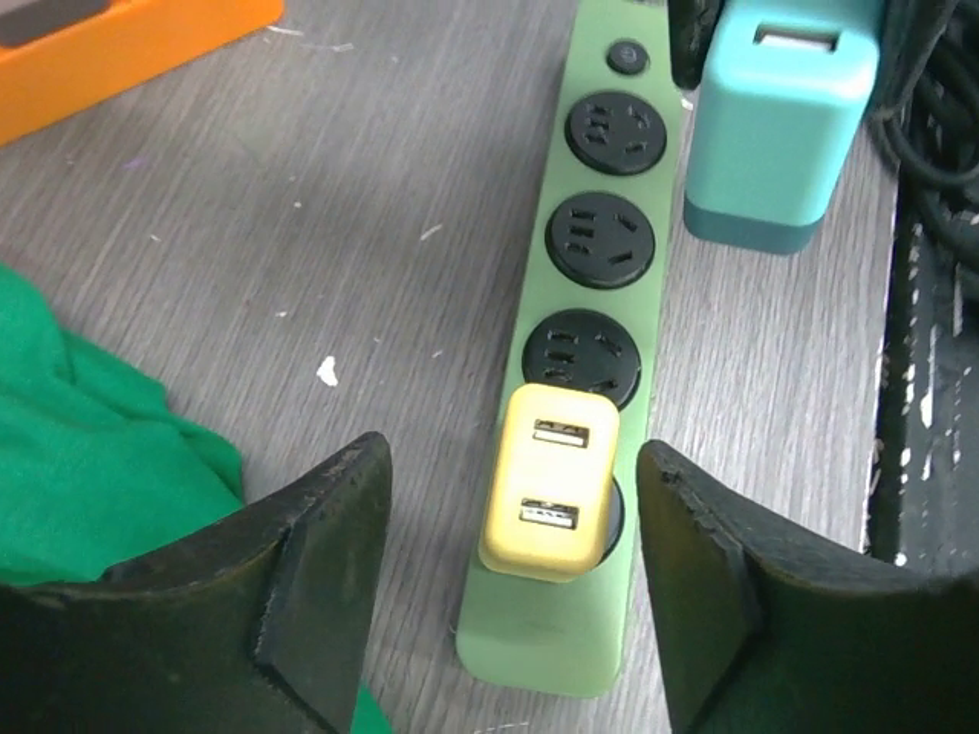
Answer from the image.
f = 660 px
How much lateral travel brings the tool tip in line with the yellow plug? Measure in cm.
Right by 0.9 cm
